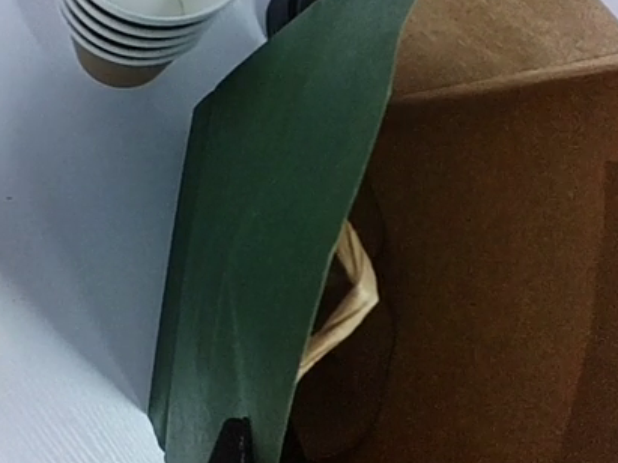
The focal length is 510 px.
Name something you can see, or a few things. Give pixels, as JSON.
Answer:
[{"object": "green wall", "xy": [274, 247]}]

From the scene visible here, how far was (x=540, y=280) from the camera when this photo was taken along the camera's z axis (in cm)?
18.9

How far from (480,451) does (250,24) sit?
0.31m

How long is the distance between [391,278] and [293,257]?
178 mm

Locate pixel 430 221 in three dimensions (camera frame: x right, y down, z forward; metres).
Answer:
(0.057, -0.004, 0.237)

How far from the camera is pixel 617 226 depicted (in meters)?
0.16

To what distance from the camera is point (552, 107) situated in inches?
6.83

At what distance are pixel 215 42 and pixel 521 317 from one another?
10.67 inches

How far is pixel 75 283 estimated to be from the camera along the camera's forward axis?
0.30m

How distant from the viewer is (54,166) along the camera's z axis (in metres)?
0.29

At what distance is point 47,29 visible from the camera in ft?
0.95

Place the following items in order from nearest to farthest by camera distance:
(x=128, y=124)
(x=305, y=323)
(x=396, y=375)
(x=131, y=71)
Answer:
(x=305, y=323), (x=396, y=375), (x=131, y=71), (x=128, y=124)

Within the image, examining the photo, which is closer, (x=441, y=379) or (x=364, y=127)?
(x=364, y=127)

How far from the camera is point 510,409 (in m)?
0.19

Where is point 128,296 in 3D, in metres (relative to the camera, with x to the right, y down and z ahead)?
(-0.115, 0.044, 0.314)

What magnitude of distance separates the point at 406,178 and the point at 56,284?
0.720ft

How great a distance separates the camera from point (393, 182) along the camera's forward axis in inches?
10.07

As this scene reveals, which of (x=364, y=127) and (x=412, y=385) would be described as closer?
(x=364, y=127)
